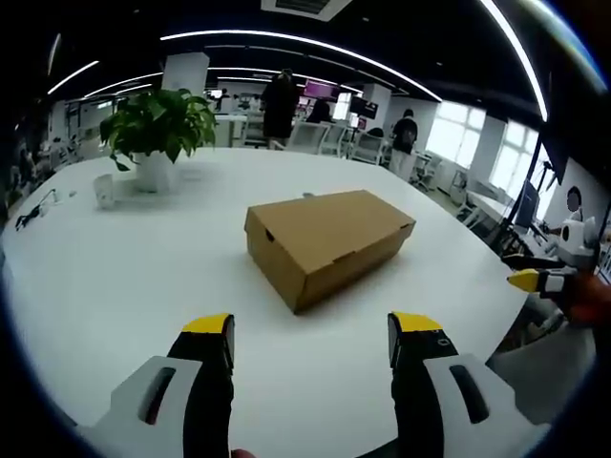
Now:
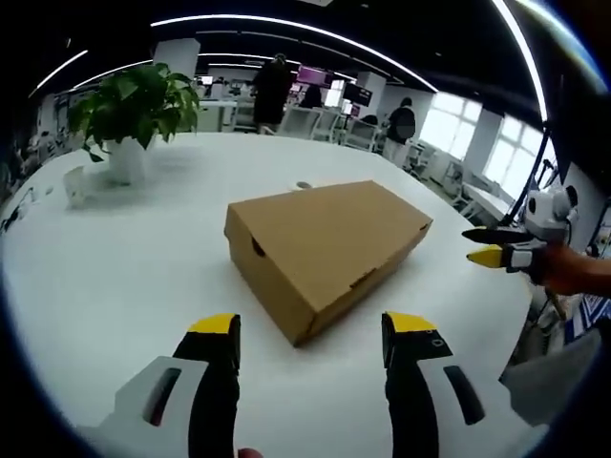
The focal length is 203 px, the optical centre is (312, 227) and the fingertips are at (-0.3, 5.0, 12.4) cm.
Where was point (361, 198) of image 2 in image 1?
[353, 204]
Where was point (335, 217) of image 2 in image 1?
[328, 216]
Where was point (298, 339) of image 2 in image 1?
[298, 305]
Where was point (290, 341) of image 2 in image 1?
[291, 309]
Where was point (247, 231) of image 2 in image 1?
[262, 224]
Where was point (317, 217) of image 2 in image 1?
[314, 216]
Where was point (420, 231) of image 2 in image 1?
[401, 229]
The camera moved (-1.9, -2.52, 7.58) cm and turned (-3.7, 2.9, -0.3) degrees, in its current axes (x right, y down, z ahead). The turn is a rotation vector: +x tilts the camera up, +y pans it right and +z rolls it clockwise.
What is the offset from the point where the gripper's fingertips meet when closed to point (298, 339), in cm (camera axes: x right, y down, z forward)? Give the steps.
Match in image 1: (298, 305)
Lens distortion: too large to triangulate
Estimated depth ~ 17.3 cm
Right of the camera ~ -1.4 cm
Down from the camera ~ 10.7 cm
From the fingertips = (right, down, depth) - fingertips = (-1.4, 10.7, 17.3) - (-0.3, 5.0, 12.4) = (-1.1, 5.7, 4.9) cm
If I closed now, would that point be between the fingertips? no
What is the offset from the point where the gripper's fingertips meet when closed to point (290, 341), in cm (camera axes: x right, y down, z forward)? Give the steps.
Match in image 1: (291, 309)
Lens distortion: too large to triangulate
Estimated depth ~ 18.9 cm
Right of the camera ~ -2.3 cm
Down from the camera ~ 12.0 cm
From the fingertips = (right, down, depth) - fingertips = (-2.3, 12.0, 18.9) - (-0.3, 5.0, 12.4) = (-2.0, 7.0, 6.5) cm
If I closed now, would that point be between the fingertips? no
